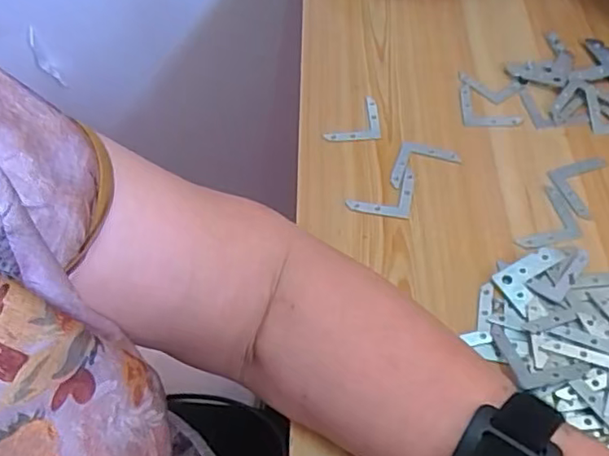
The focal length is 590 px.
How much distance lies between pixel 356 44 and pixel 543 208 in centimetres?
19.4

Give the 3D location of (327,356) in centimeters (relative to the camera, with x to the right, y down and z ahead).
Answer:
(1.1, 5.9, 27.4)

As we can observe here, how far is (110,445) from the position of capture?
21.1 cm

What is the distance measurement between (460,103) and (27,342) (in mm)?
364

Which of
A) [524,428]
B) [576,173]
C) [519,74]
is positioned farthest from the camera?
[519,74]

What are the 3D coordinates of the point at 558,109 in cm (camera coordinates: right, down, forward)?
(19.2, -8.9, 44.8)

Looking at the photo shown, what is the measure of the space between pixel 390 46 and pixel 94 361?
374mm

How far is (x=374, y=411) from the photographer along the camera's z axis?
26.1 centimetres

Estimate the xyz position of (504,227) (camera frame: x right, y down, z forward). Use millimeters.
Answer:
(129, 0, 384)

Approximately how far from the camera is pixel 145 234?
24.3 cm

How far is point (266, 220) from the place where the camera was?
0.974 ft

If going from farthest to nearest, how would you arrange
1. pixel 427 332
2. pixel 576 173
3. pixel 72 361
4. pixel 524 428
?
1. pixel 576 173
2. pixel 427 332
3. pixel 524 428
4. pixel 72 361

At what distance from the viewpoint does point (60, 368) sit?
20.0 cm

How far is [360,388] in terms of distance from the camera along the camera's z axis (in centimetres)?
26.5

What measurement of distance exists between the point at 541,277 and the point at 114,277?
249 millimetres

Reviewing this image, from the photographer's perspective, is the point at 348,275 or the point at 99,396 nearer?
the point at 99,396

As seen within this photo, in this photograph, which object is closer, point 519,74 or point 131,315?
point 131,315

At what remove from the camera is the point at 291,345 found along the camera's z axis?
0.280 m

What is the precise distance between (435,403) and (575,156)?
25.1 centimetres

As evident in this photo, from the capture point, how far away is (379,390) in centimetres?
26.2

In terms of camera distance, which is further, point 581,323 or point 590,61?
point 590,61

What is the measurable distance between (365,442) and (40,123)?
7.50 inches

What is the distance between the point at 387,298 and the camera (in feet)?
0.929
